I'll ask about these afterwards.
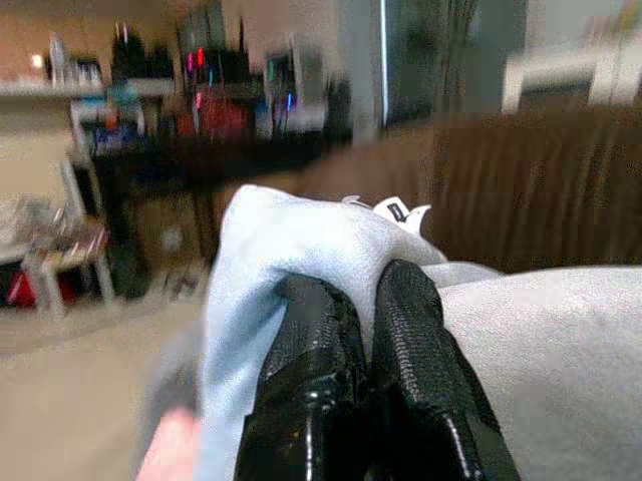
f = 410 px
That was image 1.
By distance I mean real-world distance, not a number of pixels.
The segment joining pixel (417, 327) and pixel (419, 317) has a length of 3 millimetres.
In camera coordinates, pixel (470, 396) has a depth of 59 millimetres.
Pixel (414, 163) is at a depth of 821 millimetres.
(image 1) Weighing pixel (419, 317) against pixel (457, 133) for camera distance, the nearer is pixel (419, 317).
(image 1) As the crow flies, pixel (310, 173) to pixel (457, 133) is 311 millimetres.
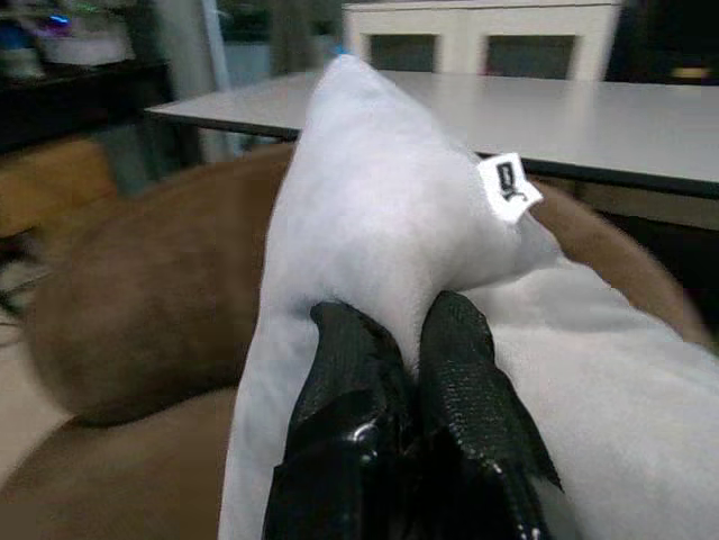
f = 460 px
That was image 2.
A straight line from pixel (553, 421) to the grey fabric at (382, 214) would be 51 millimetres long.
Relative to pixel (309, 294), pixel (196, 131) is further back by 874 millimetres.
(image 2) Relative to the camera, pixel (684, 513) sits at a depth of 73 millimetres.
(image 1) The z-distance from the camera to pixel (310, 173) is 871 millimetres.
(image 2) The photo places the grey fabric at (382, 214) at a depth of 90 millimetres.
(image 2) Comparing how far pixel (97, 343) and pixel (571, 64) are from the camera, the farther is pixel (571, 64).
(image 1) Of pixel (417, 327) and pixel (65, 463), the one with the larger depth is pixel (65, 463).
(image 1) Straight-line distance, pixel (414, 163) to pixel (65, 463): 1011 millimetres.
